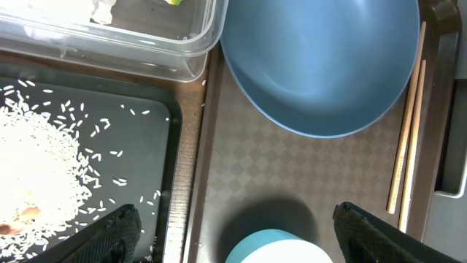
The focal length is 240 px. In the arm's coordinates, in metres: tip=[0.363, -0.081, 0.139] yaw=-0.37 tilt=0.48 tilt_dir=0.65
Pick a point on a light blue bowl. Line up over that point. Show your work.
Light blue bowl: pixel (319, 54)
Spot straight below the gripper: (194, 157)
Offset right in the image ≈ 0.136 m
Offset up in the image ≈ 0.113 m
Image right, in the arm's axes = (cos(yaw), sin(yaw)) = (cos(-0.37), sin(-0.37)) = (0.932, -0.362)
Image up, in the arm's axes = (-sin(yaw), cos(yaw)) = (0.362, 0.932)
Move = offset right × image right + offset up × image up = 0.136 × (0.932, -0.362) + 0.113 × (0.362, 0.932) = (0.168, 0.056) m
Target = tip + move = (0.363, -0.081) + (0.168, 0.056) = (0.531, -0.025) m
Length of the move = √(0.168² + 0.056²) = 0.177 m
Lined up to begin with (within 0.02 m)? 0.177 ≥ 0.02, so no
